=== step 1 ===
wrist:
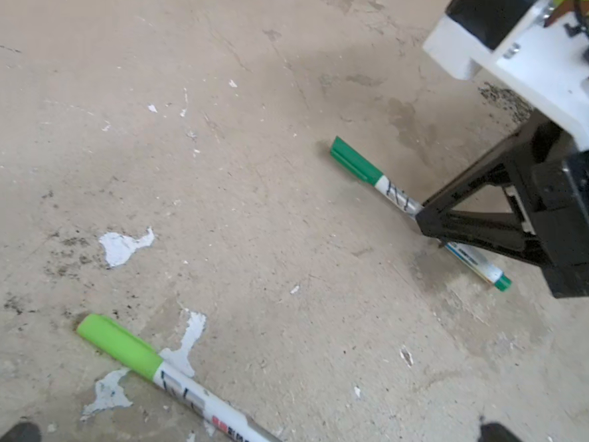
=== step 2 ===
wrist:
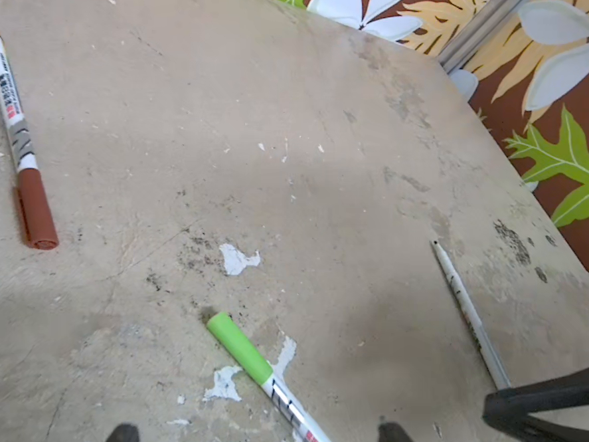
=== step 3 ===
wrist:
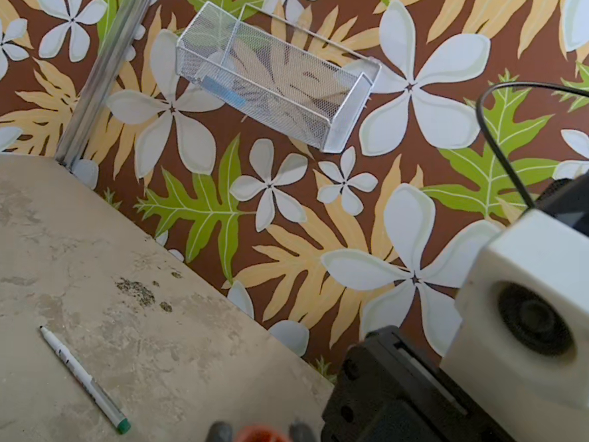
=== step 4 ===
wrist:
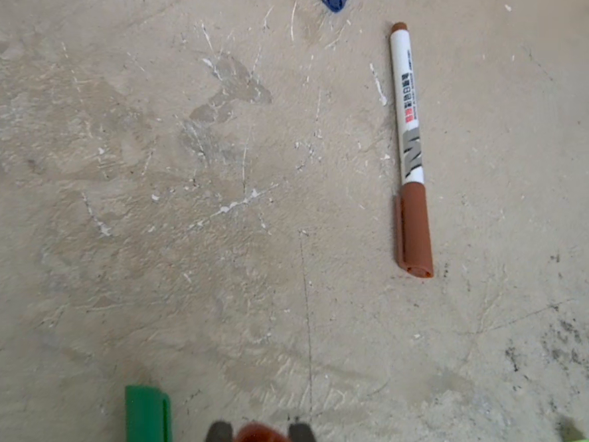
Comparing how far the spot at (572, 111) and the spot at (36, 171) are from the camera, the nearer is the spot at (36, 171).
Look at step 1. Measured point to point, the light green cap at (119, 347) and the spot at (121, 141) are 13.4 cm apart.
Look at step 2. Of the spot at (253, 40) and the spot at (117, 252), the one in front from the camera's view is the spot at (117, 252).
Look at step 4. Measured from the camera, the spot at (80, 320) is 14.8 cm away.
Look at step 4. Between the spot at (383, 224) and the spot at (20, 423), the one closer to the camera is the spot at (20, 423).
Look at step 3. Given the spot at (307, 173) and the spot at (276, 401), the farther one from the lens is the spot at (307, 173).
